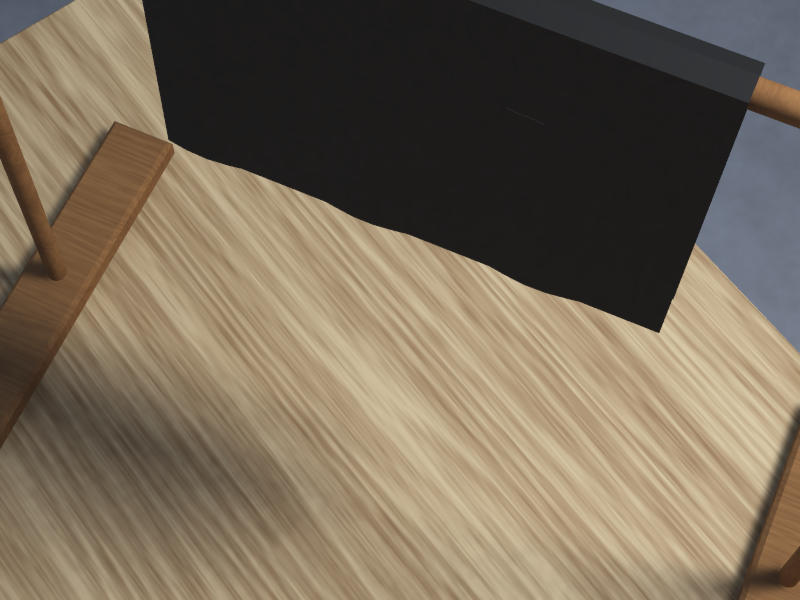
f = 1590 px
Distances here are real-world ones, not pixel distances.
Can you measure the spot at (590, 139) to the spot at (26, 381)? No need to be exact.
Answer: 34cm
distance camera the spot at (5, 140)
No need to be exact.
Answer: 59cm
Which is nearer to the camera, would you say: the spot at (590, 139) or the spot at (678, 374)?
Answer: the spot at (590, 139)
